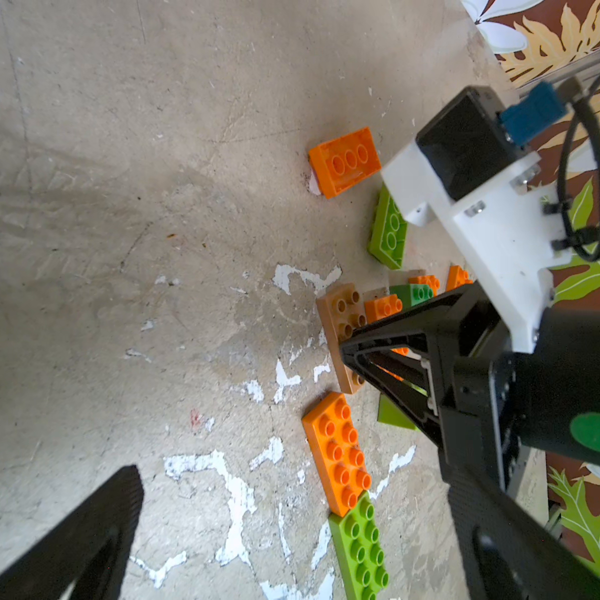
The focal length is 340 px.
Input: Estimate the distance from the camera to the orange brick at (329, 430). (in cm) No need to be exact.
Output: 21
Input: How far to the left or right of where the gripper is pointing is the orange brick at (329, 430)? (in cm) No need to be exact. Use signs: + is right.
Output: +2
